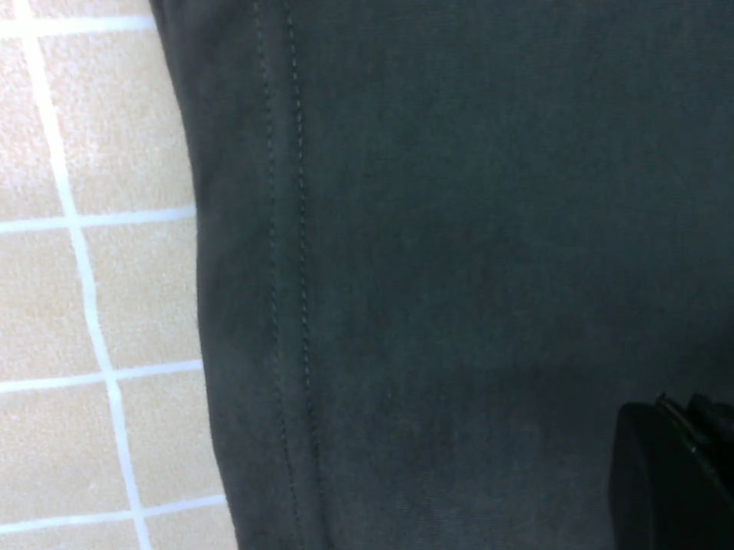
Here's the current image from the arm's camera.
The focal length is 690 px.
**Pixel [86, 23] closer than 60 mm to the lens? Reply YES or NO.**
NO

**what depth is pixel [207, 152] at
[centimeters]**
roughly 14.6 cm

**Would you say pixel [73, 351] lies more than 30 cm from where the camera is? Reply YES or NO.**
NO

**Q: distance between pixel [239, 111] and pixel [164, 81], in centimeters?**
roughly 2.0 cm

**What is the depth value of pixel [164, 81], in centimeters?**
roughly 14.8 cm

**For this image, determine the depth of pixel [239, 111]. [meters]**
roughly 0.141 m

